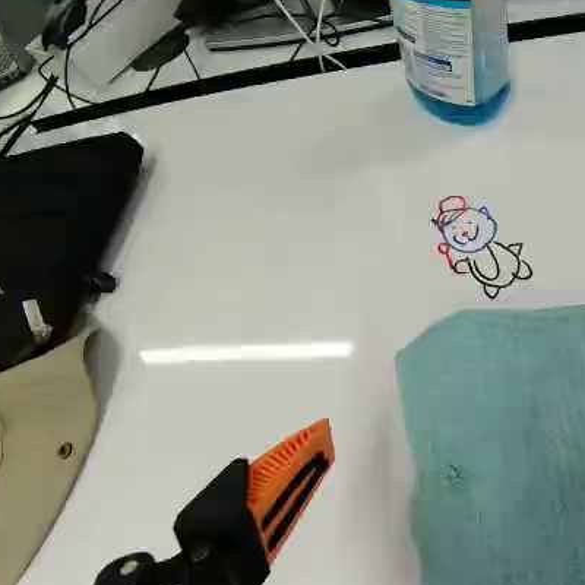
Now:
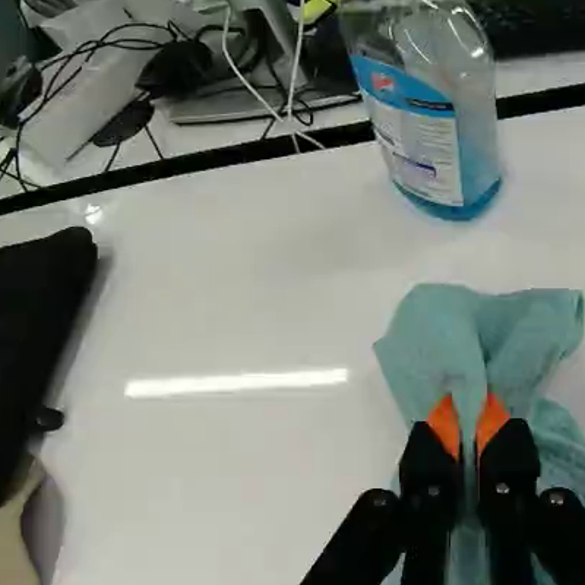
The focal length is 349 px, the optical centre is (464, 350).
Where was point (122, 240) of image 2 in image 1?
[163, 151]
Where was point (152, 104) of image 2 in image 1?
[188, 34]
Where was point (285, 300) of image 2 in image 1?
[314, 190]
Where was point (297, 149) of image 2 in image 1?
[323, 69]
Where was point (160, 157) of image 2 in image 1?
[197, 77]
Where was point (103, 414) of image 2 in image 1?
[152, 280]
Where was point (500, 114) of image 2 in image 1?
[511, 37]
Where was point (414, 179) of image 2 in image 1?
[431, 78]
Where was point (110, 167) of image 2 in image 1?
[150, 87]
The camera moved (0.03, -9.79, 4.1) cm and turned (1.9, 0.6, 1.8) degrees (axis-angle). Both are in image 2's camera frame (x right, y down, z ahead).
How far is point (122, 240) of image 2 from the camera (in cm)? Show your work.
Match in image 1: (163, 151)
Lens distortion: too large to triangulate
Depth ≈ 36.1 cm
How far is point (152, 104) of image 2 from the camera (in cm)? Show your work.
Match in image 1: (188, 34)
Lens distortion: too large to triangulate
Depth ≈ 45.9 cm
